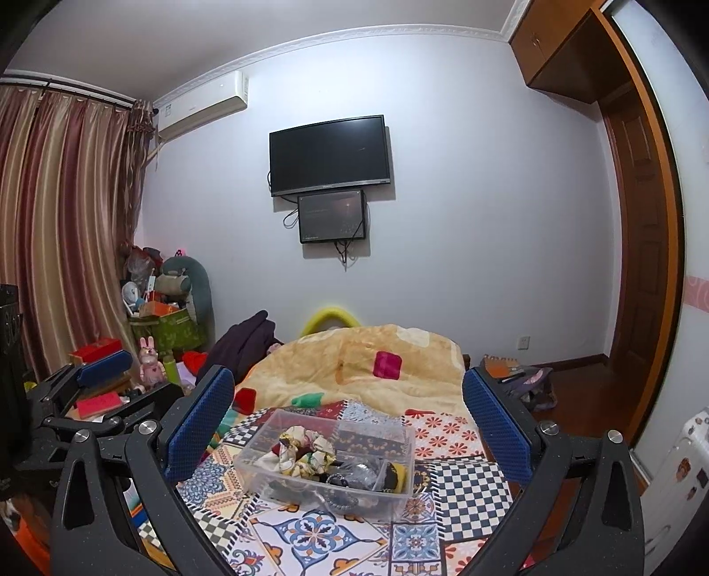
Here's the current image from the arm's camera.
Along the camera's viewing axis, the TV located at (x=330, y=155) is 145 cm out.
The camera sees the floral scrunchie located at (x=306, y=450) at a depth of 36 cm.
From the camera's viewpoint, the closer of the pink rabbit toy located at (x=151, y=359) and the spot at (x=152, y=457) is the spot at (x=152, y=457).
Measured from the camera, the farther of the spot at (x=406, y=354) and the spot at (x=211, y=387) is the spot at (x=406, y=354).
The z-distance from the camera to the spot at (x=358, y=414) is 60 cm.
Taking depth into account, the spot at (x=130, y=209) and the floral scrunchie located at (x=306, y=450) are 235 cm apart.
